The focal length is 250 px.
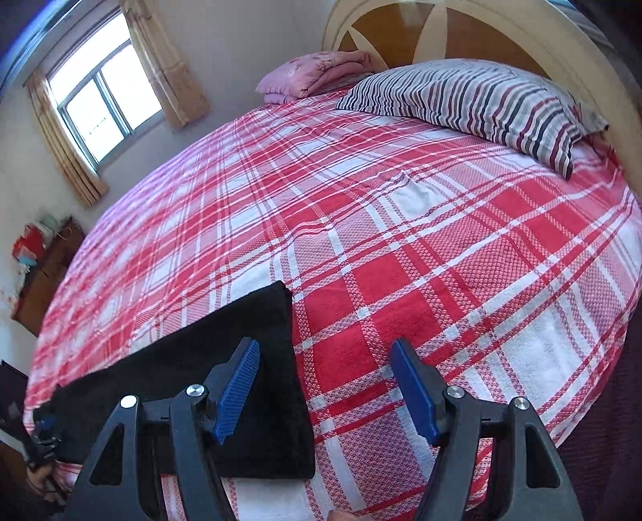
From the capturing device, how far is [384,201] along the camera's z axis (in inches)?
8.28

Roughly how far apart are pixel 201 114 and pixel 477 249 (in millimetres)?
2252

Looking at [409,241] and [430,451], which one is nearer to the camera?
[430,451]

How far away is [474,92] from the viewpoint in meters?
0.247

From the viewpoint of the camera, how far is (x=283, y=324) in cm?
15.0

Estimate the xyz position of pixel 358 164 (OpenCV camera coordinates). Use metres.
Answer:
(0.049, -0.156, 0.316)

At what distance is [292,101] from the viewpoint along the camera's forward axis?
82.3 cm

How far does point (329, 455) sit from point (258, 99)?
2.355m

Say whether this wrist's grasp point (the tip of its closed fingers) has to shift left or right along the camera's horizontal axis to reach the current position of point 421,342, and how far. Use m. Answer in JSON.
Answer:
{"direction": "right", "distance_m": 0.048}

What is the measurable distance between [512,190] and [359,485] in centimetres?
23.5

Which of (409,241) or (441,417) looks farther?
(409,241)

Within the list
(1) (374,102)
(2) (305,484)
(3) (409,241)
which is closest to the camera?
(2) (305,484)

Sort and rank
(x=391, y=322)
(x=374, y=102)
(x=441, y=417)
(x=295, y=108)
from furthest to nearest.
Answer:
1. (x=295, y=108)
2. (x=374, y=102)
3. (x=391, y=322)
4. (x=441, y=417)

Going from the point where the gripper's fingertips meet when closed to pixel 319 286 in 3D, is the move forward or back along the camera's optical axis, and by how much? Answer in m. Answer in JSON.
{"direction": "forward", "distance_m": 0.044}

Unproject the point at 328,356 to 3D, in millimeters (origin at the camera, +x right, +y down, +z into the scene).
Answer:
(3, 45, 132)

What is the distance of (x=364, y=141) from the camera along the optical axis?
0.387 metres

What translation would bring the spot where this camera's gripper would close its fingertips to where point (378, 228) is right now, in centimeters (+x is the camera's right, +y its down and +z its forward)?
(4.2, -7.4, 6.1)

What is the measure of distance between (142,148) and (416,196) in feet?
8.233

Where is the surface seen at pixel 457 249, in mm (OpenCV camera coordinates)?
(86, -17, 143)

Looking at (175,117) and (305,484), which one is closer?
(305,484)

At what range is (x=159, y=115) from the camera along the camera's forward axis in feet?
4.841

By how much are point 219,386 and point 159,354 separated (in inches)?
4.95

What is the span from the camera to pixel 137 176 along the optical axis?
1728 millimetres

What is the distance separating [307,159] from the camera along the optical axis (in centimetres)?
40.4

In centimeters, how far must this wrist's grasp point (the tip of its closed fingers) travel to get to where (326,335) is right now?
1.3

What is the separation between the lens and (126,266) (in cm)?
40.8

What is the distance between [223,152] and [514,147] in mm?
757
